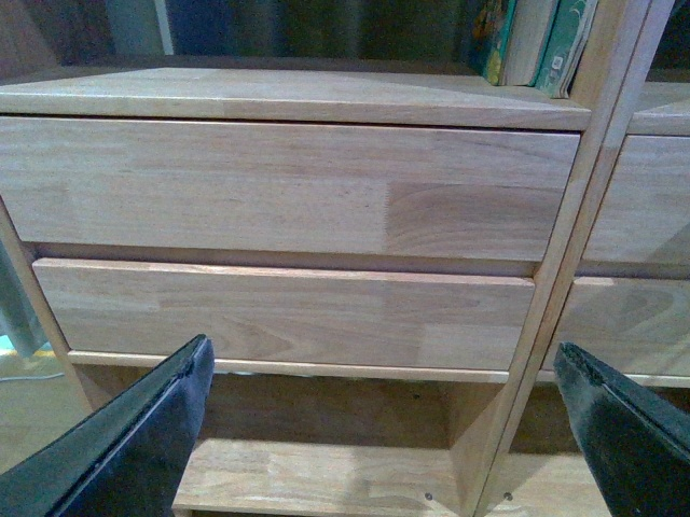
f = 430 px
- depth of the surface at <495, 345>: 50.4 centimeters
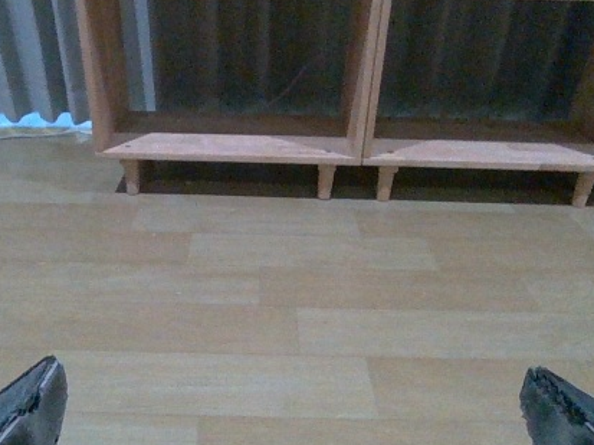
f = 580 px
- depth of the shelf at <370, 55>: 124.9 centimeters
